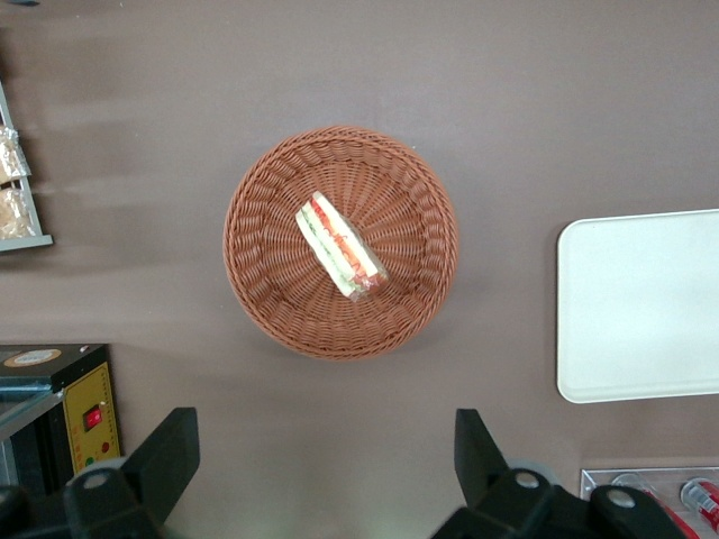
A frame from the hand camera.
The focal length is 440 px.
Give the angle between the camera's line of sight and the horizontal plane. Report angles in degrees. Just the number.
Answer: 80
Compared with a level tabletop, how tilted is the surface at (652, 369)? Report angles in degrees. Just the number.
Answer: 0
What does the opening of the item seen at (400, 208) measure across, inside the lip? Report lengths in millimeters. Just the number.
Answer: 274
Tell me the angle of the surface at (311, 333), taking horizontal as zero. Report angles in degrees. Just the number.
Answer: 49
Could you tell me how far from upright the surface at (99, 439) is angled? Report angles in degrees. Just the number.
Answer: 0
